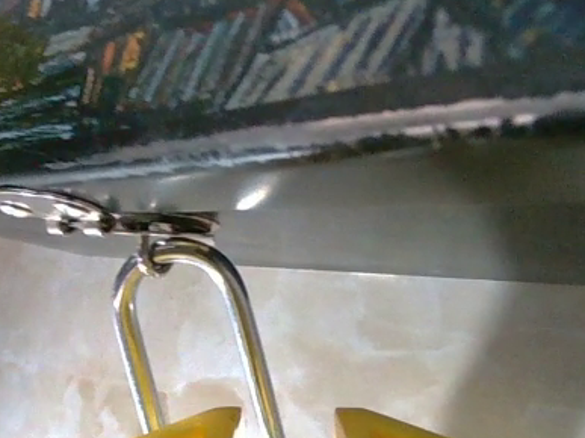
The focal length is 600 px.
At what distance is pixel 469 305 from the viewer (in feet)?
0.410

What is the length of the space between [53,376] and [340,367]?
121mm

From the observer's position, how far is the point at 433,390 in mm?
125

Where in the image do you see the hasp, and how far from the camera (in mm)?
[91,210], 83 mm

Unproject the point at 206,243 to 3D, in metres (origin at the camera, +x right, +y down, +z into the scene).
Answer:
(-0.015, 0.004, 0.102)

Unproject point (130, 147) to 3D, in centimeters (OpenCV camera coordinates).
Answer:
(-1.8, -0.8, 6.5)

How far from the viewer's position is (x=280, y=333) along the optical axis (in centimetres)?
15.4

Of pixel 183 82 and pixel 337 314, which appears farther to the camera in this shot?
pixel 337 314

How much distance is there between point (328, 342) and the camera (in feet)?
0.473

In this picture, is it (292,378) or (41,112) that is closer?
(41,112)

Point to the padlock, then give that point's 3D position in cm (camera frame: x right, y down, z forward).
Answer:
(256,375), at (-0.6, 2.8, 10.7)

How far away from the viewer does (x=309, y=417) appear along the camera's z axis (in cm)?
14.2

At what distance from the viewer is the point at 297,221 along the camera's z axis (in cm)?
8.4

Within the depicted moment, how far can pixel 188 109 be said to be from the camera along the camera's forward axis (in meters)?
0.060

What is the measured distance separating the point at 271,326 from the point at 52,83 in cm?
9.4

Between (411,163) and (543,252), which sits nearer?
(411,163)

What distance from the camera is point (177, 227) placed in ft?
0.315

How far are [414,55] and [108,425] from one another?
17.5 cm
